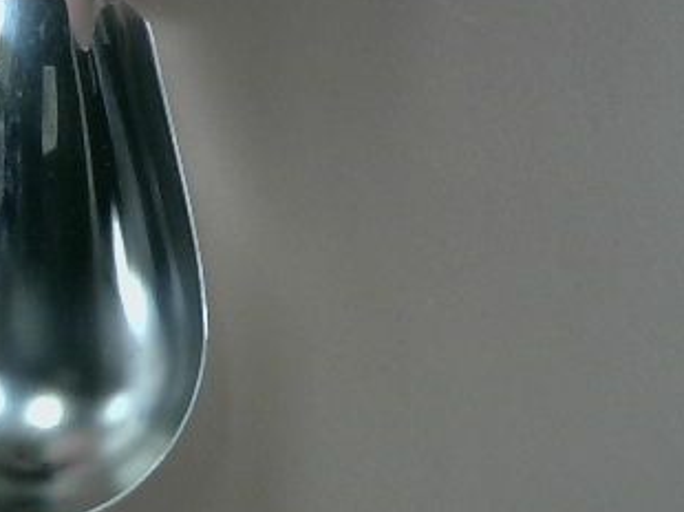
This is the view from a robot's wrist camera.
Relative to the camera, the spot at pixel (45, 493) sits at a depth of 276 mm.
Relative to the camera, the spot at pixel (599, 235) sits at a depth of 296 mm.
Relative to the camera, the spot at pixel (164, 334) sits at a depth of 278 mm.
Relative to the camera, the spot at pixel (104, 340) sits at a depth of 282 mm.
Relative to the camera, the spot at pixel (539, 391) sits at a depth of 304 mm.
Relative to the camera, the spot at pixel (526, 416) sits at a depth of 305 mm.
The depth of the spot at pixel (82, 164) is 281 mm.
